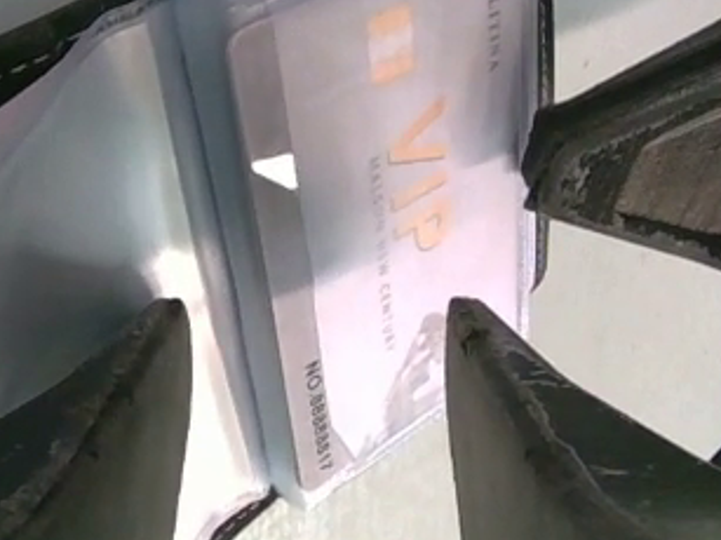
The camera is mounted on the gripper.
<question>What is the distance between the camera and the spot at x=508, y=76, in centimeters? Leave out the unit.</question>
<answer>16.6</answer>
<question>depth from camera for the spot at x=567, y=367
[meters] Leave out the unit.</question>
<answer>0.278</answer>
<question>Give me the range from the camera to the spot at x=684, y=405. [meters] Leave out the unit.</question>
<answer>0.368</answer>
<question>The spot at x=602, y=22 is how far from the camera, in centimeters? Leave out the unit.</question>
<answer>22.2</answer>
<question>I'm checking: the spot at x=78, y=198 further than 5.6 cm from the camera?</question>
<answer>yes</answer>
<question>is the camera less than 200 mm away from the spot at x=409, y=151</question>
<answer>yes</answer>
